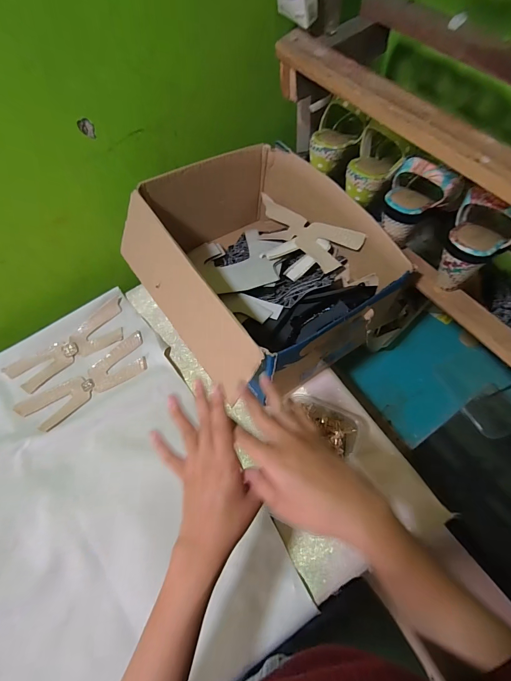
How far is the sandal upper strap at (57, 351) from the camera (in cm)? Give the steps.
Opposite edges: (5, 375), (121, 299)
Real size: about 25.7 cm
Size in pixels = sqrt((121 - 5)^2 + (375 - 299)^2) = 139 px
Focal length: about 340 px
Distance = focal length * real size / size in pixels = 340 * 25.7 / 139 = 62.9 cm
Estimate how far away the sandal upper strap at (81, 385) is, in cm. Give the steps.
Opposite edges: (16, 414), (142, 337)
Real size: about 26.1 cm
Size in pixels = sqrt((142 - 16)^2 + (414 - 337)^2) = 148 px
Distance = focal length * real size / size in pixels = 340 * 26.1 / 148 = 60.0 cm
